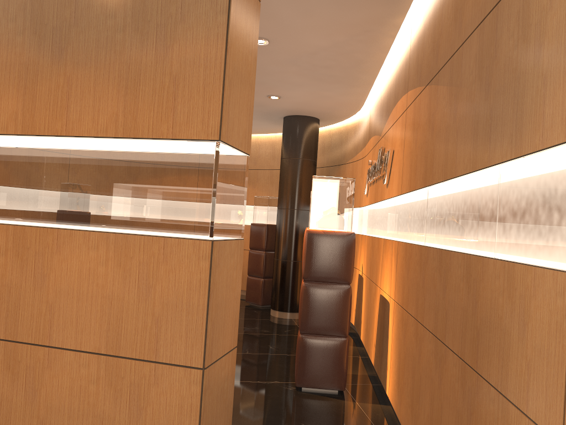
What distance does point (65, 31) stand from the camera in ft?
7.11

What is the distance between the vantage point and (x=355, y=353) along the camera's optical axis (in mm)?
6034

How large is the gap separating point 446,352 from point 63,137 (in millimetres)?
2200

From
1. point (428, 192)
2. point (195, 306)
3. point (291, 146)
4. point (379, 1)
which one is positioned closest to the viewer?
point (195, 306)

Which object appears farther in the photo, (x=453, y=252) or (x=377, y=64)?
(x=377, y=64)

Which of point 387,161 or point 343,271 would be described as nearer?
point 343,271

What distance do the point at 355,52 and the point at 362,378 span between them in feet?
10.9

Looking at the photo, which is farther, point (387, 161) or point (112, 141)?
point (387, 161)

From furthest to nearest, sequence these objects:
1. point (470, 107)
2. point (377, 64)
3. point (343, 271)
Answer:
point (377, 64) > point (343, 271) > point (470, 107)

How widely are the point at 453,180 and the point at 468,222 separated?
0.38 meters

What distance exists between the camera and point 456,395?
8.00 feet

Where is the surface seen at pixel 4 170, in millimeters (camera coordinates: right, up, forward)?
(-1261, 189, 2221)

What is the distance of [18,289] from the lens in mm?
2174

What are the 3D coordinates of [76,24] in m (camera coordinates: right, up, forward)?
(-0.91, 0.83, 2.16)

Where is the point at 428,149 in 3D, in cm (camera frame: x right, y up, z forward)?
(100, 43, 336)

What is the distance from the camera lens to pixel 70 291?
2.11 m

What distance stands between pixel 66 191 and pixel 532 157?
1891mm

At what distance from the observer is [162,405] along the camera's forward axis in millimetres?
1996

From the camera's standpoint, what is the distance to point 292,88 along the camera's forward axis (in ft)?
21.1

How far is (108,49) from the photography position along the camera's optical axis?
6.94 ft

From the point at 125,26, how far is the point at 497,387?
2.14m

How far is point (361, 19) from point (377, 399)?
3.35m

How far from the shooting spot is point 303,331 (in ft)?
14.9
